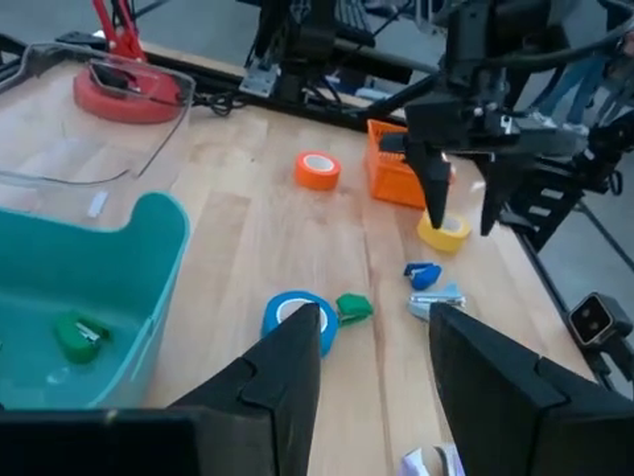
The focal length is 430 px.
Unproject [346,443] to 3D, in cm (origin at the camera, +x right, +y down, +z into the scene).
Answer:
(2.1, 14.4, 29.7)

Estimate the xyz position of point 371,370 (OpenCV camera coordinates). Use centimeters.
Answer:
(4.6, 11.0, 35.3)

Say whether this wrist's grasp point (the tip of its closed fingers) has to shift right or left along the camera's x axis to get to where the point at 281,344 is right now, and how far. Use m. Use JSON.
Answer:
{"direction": "left", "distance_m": 0.021}

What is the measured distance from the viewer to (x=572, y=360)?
419 millimetres

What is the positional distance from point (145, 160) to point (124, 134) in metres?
0.067

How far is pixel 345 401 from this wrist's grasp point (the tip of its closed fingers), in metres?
0.239

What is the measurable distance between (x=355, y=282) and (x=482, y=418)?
1.189ft

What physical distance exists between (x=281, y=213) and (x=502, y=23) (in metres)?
0.289

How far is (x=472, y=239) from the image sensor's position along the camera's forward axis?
0.559 metres

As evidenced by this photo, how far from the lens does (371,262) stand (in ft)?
1.537

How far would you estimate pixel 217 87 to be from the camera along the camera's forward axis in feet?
2.356

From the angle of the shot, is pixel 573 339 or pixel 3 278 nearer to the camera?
pixel 3 278

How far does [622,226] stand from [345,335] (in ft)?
10.067

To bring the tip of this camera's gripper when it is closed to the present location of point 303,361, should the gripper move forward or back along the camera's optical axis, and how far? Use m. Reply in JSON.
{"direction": "back", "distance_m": 0.032}

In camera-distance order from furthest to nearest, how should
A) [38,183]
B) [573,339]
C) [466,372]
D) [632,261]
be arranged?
[632,261] > [573,339] > [38,183] > [466,372]

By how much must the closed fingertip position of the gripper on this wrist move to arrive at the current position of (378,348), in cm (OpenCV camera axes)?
(4.0, 7.7, 26.5)

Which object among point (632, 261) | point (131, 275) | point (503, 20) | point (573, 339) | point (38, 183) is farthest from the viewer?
point (632, 261)

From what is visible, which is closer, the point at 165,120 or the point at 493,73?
the point at 493,73

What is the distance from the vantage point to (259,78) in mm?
769

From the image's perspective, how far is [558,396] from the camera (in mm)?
59

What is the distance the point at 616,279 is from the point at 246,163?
2368 millimetres

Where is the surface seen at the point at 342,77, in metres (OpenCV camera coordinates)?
(0.061, -0.379, 1.012)

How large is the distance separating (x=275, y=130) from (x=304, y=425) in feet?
2.065

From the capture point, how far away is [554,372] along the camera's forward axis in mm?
66

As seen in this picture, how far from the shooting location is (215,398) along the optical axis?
61 millimetres

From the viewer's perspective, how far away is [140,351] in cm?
20.7

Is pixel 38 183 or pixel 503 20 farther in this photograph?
pixel 503 20
